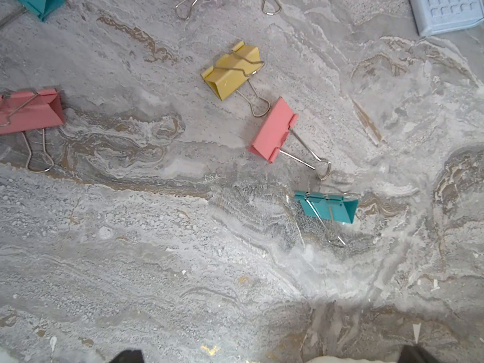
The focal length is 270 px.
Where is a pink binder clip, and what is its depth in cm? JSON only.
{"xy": [279, 123], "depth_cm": 24.3}
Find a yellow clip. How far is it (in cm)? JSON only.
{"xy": [236, 66], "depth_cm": 23.0}
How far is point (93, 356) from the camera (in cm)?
21.6
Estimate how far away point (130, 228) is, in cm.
22.7
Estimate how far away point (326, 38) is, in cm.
27.1
